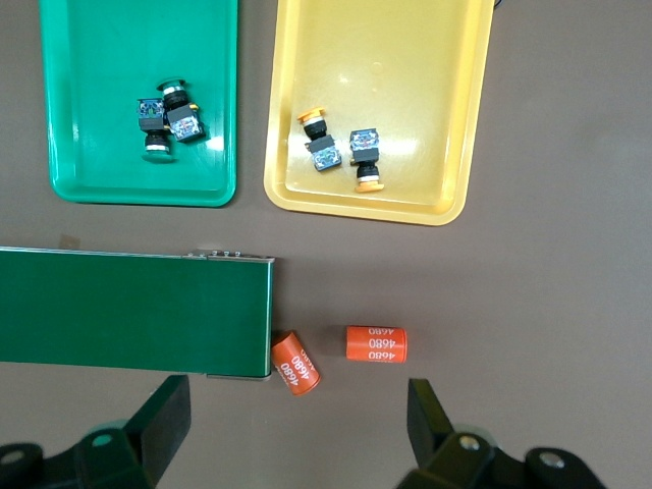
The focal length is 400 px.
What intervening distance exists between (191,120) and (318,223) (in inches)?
8.44

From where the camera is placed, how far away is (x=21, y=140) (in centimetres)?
54.7

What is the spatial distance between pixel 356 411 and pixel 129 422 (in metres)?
0.52

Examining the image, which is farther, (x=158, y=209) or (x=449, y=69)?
(x=158, y=209)

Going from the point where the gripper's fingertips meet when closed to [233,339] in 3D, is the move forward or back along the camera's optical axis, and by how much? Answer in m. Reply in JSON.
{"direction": "forward", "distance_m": 0.342}

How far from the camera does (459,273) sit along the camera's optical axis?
1.817 feet

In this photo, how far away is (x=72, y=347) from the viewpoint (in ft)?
1.67

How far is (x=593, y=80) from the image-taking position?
514 millimetres

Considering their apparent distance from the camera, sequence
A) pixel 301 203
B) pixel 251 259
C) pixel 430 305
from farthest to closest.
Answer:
1. pixel 430 305
2. pixel 301 203
3. pixel 251 259

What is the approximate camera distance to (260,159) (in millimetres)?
542

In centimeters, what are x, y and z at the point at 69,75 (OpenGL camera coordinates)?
(-35.3, 23.3, -53.2)

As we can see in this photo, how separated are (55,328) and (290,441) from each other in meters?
0.36

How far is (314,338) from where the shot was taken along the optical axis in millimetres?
574

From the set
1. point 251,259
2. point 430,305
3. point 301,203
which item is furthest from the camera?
point 430,305

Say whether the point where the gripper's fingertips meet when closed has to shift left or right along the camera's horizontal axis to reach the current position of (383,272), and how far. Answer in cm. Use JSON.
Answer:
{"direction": "right", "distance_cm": 8.8}

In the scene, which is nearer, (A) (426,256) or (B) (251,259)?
(B) (251,259)

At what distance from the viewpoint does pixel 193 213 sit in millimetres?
554

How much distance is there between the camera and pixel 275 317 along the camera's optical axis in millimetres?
570

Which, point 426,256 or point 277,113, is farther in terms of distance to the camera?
point 426,256

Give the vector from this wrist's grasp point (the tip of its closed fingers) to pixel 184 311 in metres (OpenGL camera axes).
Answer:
(-0.172, -0.023, -0.337)

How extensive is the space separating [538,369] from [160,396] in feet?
1.91

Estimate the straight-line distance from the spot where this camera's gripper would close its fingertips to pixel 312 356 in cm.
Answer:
42.6

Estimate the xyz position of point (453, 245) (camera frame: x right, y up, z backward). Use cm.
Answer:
(17.4, 0.2, -54.9)

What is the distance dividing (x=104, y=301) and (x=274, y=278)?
0.22m

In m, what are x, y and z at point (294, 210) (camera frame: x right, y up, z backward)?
(-0.045, 0.048, -0.527)

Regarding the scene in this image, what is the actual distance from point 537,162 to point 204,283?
0.47 meters

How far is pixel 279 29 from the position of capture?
49.2cm
